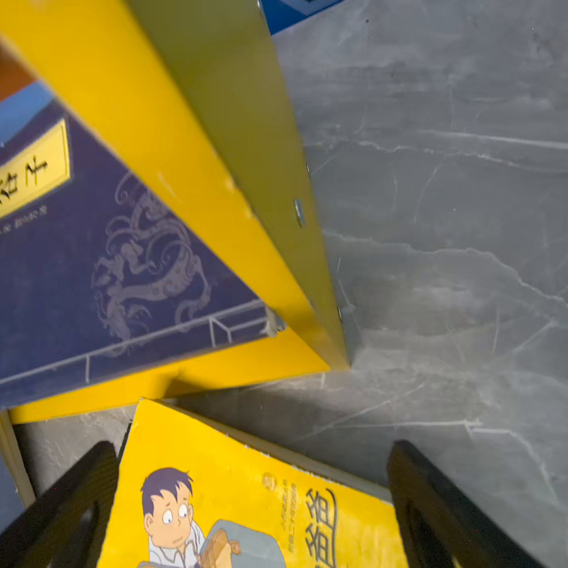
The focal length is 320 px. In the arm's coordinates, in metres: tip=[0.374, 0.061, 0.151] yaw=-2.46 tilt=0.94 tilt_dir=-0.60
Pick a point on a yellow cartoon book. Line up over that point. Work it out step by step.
Yellow cartoon book: at (219, 501)
Where the gripper would land: (324, 438)
Gap right in the picture ~ -0.060 m
Gap up in the picture ~ -0.031 m
Picture right, in the arm's axes = (cos(yaw), sin(yaw)) = (cos(-2.46), sin(-2.46)) = (-0.777, -0.630)
Picture up, in the arm's axes = (-sin(yaw), cos(yaw)) = (0.630, -0.777)
Move = gap right * picture right + gap up * picture up = -0.060 * (-0.777, -0.630) + (-0.031) * (0.630, -0.777) = (0.027, 0.062) m
Goal = tip + move = (0.374, 0.061) + (0.027, 0.062) = (0.401, 0.123) m
Distance to move = sqrt(0.027**2 + 0.062**2) = 0.068 m
Lined up before moving (within 0.02 m)? 0.068 >= 0.02, so no
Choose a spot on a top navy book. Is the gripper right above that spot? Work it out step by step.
Top navy book: at (64, 287)
Where the gripper would land: (324, 438)
Gap right in the picture ~ -0.071 m
Gap up in the picture ~ 0.057 m
Picture right, in the arm's axes = (cos(yaw), sin(yaw)) = (cos(-2.46), sin(-2.46)) = (-0.777, -0.630)
Picture up, in the arm's axes = (-sin(yaw), cos(yaw)) = (0.630, -0.777)
Move = gap right * picture right + gap up * picture up = -0.071 * (-0.777, -0.630) + 0.057 * (0.630, -0.777) = (0.091, 0.000) m
Goal = tip + move = (0.374, 0.061) + (0.091, 0.000) = (0.465, 0.061) m
Distance to move = sqrt(0.091**2 + 0.000**2) = 0.091 m
Lined up (within 0.02 m)? 0.091 >= 0.02, so no
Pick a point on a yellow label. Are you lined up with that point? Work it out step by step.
Yellow label: at (11, 186)
Where the gripper would land: (324, 438)
Gap right in the picture ~ -0.118 m
Gap up in the picture ~ 0.112 m
Picture right, in the arm's axes = (cos(yaw), sin(yaw)) = (cos(-2.46), sin(-2.46)) = (-0.777, -0.630)
Picture up, in the arm's axes = (-sin(yaw), cos(yaw)) = (0.630, -0.777)
Move = gap right * picture right + gap up * picture up = -0.118 * (-0.777, -0.630) + 0.112 * (0.630, -0.777) = (0.162, -0.013) m
Goal = tip + move = (0.374, 0.061) + (0.162, -0.013) = (0.536, 0.048) m
Distance to move = sqrt(0.162**2 + (-0.013)**2) = 0.163 m
Lined up (within 0.02 m)? 0.163 >= 0.02, so no
